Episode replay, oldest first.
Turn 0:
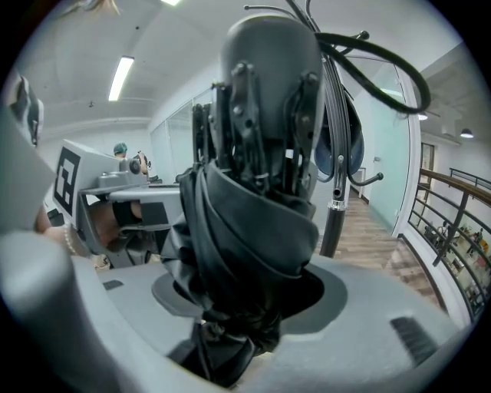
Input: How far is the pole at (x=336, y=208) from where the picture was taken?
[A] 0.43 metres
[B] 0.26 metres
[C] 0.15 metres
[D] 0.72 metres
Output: B
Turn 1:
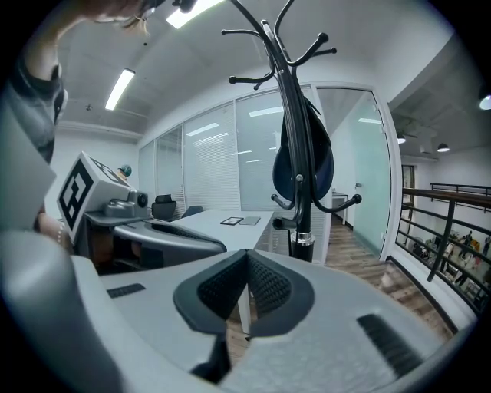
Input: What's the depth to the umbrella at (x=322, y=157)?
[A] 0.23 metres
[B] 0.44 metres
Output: A
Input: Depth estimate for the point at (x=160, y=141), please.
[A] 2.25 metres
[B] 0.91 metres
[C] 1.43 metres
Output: A
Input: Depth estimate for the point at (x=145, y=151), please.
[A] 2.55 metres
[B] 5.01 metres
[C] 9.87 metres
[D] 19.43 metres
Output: A
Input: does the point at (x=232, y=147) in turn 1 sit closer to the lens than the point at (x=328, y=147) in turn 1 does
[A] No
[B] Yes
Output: A
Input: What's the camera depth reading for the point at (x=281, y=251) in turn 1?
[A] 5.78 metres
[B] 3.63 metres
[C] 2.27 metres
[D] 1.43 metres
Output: D
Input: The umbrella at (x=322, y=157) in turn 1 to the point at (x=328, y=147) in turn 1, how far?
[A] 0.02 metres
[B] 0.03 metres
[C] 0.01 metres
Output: B
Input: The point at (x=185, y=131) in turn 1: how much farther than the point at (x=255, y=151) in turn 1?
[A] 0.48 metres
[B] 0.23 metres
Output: A
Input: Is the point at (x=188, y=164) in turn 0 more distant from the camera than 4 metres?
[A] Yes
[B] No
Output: B
